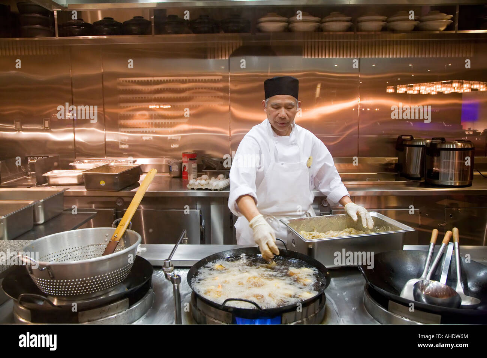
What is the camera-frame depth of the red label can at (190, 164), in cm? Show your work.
Opposite edges: (189, 152), (189, 180)
Physical size across the view: about 29.4 cm
Size in pixels = 180 - 152 = 28 px
Focal length: about 380 px
Distance = focal length * physical size / size in pixels = 380 * 29.4 / 28 = 399.0 cm
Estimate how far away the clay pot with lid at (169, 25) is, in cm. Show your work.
Opposite edges: (154, 24), (187, 24)
Physical size across the view: about 32.4 cm
Size in pixels = 187 - 154 = 33 px
Distance = focal length * physical size / size in pixels = 380 * 32.4 / 33 = 373.1 cm
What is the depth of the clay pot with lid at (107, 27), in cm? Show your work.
Opposite edges: (92, 26), (121, 26)
Physical size across the view: about 30.3 cm
Size in pixels = 121 - 92 = 29 px
Distance = focal length * physical size / size in pixels = 380 * 30.3 / 29 = 397.0 cm
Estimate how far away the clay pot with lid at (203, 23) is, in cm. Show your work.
Opposite edges: (189, 25), (217, 23)
Physical size across the view: about 28.5 cm
Size in pixels = sqrt((217 - 189)^2 + (25 - 23)^2) = 28 px
Distance = focal length * physical size / size in pixels = 380 * 28.5 / 28 = 386.8 cm
